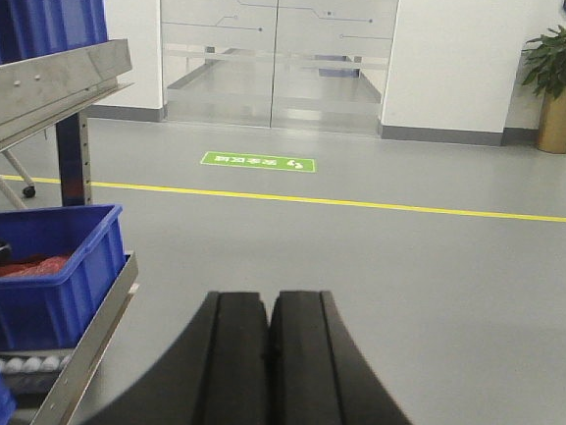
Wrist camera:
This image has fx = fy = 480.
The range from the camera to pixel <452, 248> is 2266 mm.
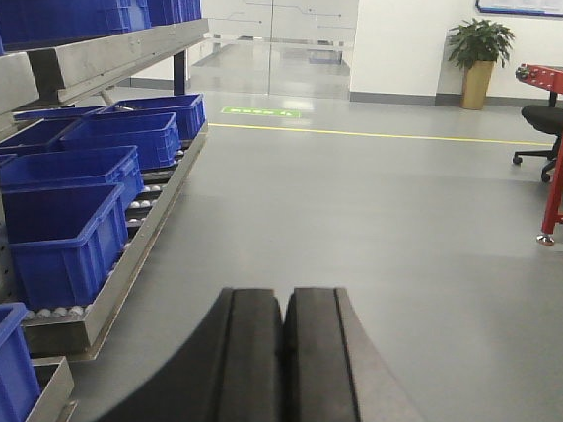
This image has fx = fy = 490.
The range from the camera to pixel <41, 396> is 868 mm.
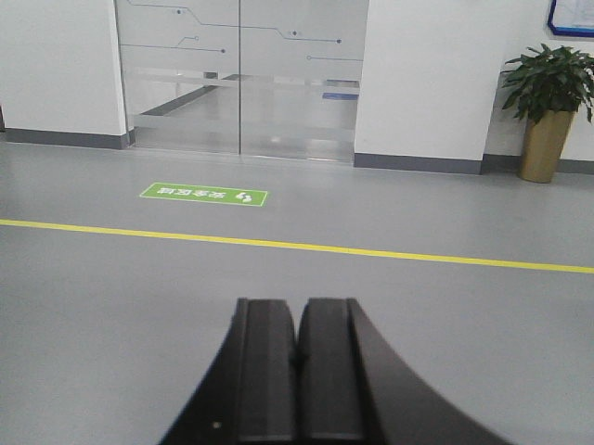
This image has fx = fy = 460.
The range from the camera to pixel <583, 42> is 3352 mm.
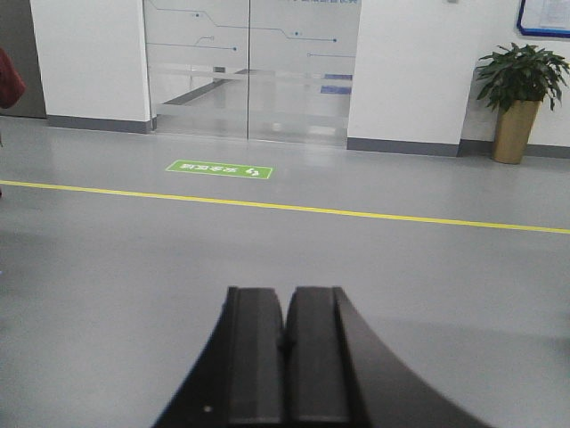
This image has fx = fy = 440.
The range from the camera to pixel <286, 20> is 3702 mm.
